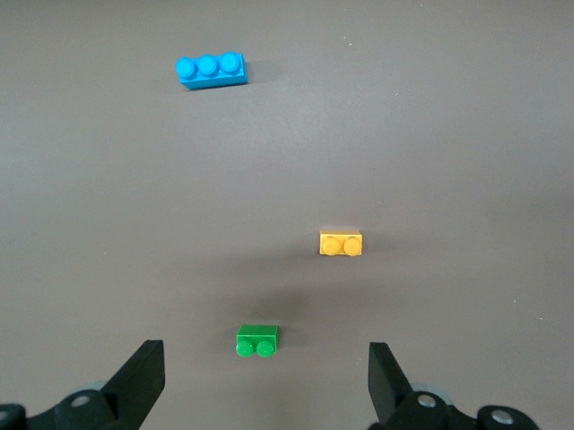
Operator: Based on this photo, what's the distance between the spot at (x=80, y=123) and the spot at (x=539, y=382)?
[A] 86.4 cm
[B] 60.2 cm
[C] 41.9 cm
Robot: A
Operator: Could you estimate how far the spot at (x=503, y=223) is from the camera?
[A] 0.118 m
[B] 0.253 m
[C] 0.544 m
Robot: C
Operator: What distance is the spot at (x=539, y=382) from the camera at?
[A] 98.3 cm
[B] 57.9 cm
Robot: B
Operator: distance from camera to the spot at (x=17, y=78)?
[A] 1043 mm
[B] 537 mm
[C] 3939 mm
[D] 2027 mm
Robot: B
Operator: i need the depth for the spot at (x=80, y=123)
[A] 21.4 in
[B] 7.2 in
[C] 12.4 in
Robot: A
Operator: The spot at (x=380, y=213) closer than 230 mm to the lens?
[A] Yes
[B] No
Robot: B
